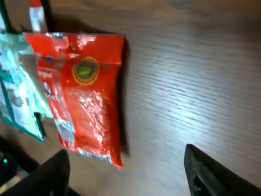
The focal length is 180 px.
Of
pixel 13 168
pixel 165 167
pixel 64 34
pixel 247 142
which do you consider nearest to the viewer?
pixel 247 142

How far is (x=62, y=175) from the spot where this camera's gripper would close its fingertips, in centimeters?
3.1

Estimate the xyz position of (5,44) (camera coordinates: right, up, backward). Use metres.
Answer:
(-0.175, 0.075, -0.236)

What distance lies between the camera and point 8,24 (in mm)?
236

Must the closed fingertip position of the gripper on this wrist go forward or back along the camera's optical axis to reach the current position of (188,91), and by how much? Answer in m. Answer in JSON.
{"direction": "forward", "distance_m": 0.058}

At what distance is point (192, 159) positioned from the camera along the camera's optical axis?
0.279 ft

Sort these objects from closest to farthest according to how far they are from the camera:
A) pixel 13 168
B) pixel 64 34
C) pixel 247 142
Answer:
pixel 247 142, pixel 64 34, pixel 13 168

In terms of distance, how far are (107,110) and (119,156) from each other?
0.08 metres

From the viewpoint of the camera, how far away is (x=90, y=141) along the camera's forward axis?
8.28 inches

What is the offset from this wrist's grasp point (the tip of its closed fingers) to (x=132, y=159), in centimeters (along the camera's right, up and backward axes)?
(0.7, -4.7, -14.1)

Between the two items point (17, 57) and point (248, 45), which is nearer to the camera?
point (248, 45)

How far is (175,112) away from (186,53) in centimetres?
5.7

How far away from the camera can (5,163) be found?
0.46m

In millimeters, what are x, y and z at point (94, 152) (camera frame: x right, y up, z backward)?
(-44, -67, -216)

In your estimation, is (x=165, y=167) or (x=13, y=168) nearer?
(x=165, y=167)

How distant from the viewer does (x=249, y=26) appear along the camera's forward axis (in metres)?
0.11

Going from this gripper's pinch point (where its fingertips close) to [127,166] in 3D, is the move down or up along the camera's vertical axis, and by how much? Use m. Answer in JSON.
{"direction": "down", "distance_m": 0.061}

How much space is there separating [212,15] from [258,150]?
0.367ft

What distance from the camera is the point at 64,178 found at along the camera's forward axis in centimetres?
8.5

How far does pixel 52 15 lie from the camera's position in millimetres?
191

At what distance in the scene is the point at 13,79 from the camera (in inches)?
10.54

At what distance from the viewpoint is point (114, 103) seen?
185 mm

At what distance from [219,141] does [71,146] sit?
0.18 meters

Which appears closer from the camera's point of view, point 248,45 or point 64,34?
point 248,45

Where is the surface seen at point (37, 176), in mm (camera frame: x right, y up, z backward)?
(-34, -29, -63)

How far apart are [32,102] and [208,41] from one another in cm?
25.1

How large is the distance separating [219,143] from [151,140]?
0.07 meters
